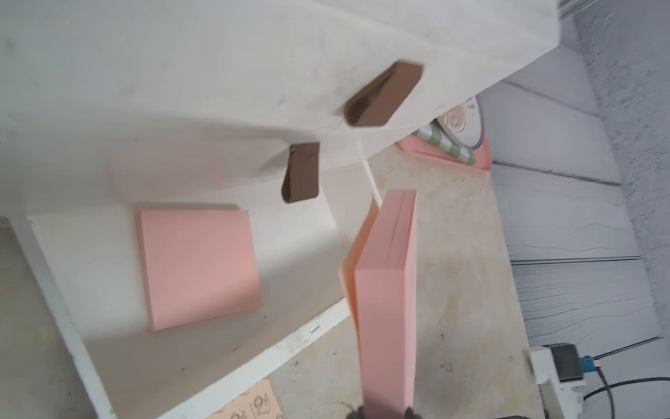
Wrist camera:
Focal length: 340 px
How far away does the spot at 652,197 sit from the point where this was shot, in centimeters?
approx. 52.7 cm

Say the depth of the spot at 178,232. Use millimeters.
approx. 275 mm

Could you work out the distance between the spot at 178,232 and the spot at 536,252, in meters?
approx. 0.652 m

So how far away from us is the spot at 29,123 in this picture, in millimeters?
approx. 103 mm

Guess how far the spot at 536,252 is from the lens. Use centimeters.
approx. 64.9 cm

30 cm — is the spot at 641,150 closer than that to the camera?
no

